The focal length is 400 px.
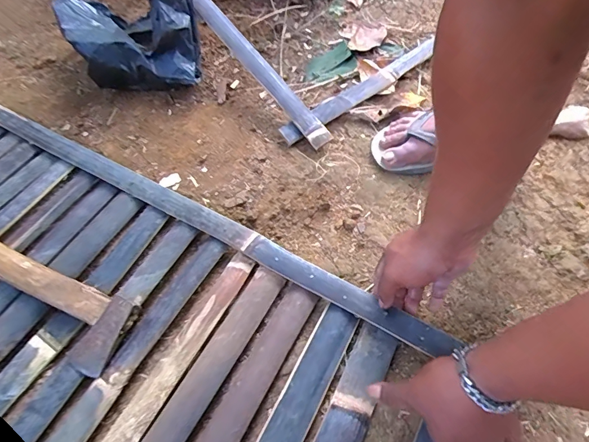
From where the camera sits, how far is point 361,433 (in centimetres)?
42.3

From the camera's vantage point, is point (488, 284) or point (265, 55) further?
point (265, 55)

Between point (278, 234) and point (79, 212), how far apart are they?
11.01 inches

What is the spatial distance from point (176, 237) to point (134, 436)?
235 mm

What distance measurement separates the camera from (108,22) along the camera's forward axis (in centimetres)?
70.1

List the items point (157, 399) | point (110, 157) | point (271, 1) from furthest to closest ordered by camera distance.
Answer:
1. point (271, 1)
2. point (110, 157)
3. point (157, 399)

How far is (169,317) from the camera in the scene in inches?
19.38

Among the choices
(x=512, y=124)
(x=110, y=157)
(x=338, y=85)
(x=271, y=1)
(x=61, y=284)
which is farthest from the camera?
(x=271, y=1)

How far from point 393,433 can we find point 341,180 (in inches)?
13.67

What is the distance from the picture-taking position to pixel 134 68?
65.7 centimetres

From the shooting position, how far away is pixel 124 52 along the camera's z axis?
64.7 cm

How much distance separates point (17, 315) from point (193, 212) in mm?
235

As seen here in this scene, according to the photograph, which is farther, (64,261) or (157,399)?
(64,261)

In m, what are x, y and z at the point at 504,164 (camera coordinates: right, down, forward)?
(0.173, -0.046, 0.321)

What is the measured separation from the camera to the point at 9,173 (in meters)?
0.616

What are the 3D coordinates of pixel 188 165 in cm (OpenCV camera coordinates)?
(-16.4, -8.7, 63.4)

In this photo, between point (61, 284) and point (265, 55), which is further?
point (265, 55)

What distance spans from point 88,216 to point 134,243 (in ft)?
0.281

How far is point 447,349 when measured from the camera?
0.446 metres

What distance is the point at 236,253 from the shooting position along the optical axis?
1.770ft

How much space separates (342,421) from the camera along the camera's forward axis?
427 millimetres

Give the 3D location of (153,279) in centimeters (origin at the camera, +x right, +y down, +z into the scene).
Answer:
(-17.9, 7.4, 51.9)

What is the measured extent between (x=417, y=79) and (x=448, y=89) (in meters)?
0.468
